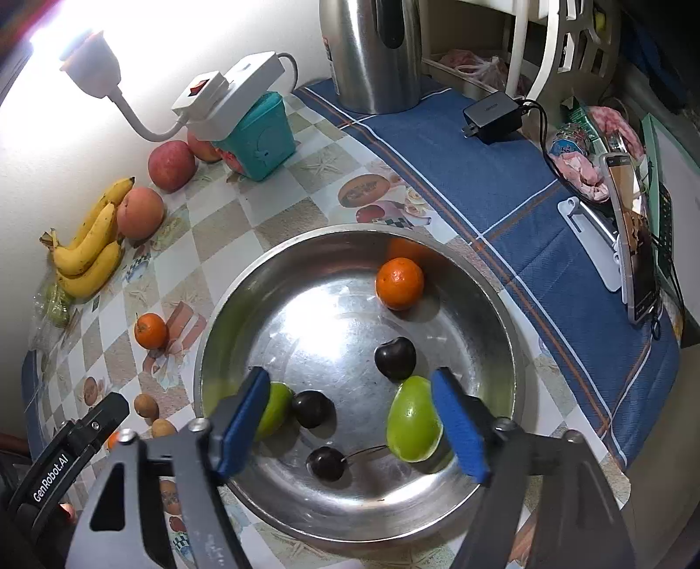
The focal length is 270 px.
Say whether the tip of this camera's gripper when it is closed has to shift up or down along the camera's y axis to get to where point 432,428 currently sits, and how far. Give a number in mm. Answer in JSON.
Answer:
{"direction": "down", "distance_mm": 39}

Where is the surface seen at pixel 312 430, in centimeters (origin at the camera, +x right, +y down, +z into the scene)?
(-2.7, 9.5, 18.1)

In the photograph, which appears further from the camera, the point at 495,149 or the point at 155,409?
the point at 495,149

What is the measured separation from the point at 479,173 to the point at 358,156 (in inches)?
5.16

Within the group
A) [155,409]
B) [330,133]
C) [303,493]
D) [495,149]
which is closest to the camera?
[303,493]

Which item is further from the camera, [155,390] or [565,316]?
[155,390]

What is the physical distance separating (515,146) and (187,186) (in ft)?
1.439

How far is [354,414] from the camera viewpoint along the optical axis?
0.594 feet

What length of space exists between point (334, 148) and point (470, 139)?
0.164m

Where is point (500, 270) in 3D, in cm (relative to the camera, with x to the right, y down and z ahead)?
(12.7, -2.6, 19.8)

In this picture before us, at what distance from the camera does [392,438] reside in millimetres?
148

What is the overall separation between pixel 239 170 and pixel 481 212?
0.262 m

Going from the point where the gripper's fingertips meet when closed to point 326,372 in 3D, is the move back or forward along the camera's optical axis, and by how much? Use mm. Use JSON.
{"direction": "forward", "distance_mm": 66}

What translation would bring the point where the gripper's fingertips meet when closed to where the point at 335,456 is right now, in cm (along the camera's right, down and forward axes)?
(-1.0, 6.9, 3.1)

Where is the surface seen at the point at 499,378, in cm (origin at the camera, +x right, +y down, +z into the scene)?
(10.1, 5.2, 15.4)

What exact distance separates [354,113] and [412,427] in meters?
0.365

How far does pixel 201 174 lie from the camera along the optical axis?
30.6cm

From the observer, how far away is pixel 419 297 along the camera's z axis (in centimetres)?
18.0

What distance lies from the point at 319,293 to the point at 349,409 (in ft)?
0.304

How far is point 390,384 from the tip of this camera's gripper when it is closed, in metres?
0.067

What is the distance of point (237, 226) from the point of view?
253mm

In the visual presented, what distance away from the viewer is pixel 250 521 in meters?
0.157

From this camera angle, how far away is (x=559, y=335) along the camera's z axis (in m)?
0.171

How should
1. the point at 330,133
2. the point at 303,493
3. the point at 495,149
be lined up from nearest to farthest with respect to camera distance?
1. the point at 303,493
2. the point at 495,149
3. the point at 330,133

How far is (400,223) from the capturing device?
22.6 cm

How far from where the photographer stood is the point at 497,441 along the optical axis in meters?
0.062

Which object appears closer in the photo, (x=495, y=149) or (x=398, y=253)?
(x=398, y=253)
